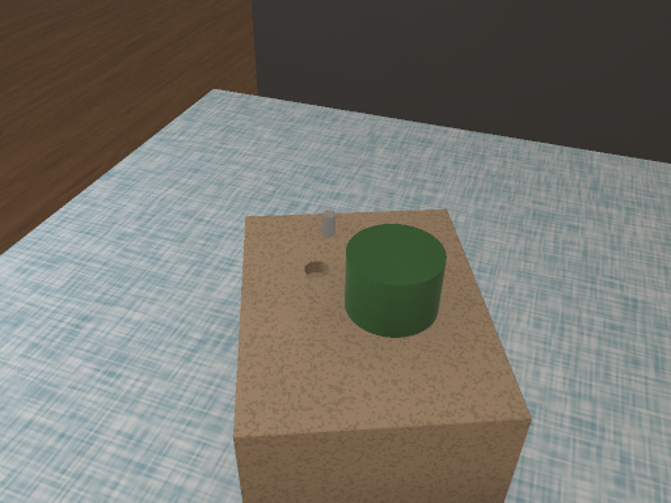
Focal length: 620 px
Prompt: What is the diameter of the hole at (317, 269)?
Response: About 1.5 cm.

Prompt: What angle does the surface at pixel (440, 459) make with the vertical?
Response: About 0 degrees.

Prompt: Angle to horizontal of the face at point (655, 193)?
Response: About 0 degrees.

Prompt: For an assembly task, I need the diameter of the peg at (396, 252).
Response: About 5.1 cm.

